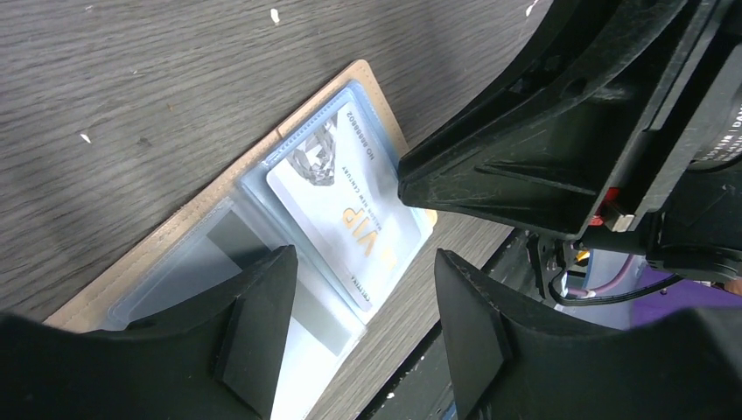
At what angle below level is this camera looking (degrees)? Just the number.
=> 46
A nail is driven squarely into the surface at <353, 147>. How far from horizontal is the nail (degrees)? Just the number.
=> 84
